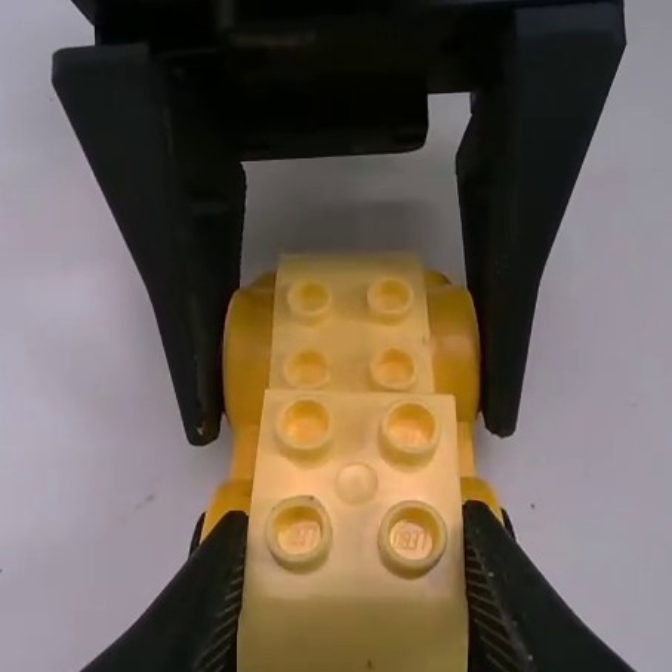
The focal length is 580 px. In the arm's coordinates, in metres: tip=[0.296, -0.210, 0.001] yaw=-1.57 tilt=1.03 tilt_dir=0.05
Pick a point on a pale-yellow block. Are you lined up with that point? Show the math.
Pale-yellow block: pixel (353, 589)
Spot straight below the gripper: (347, 542)
Gap right in the image ≈ 0.001 m
Gap up in the image ≈ -0.009 m
Image right, in the arm's axes = (cos(yaw), sin(yaw)) = (cos(-1.57), sin(-1.57)) = (0.001, -1.000)
Image up, in the arm's axes = (-sin(yaw), cos(yaw)) = (1.000, 0.001)
Move = gap right × image right + gap up × image up = 0.001 × (0.001, -1.000) + (-0.009) × (1.000, 0.001) = (-0.009, -0.001) m
Goal = tip + move = (0.296, -0.210) + (-0.009, -0.001) = (0.287, -0.211) m
Distance to move = √((-0.009)² + (-0.001)²) = 0.009 m
Lined up (within 0.02 m)? 0.009 < 0.02, so yes
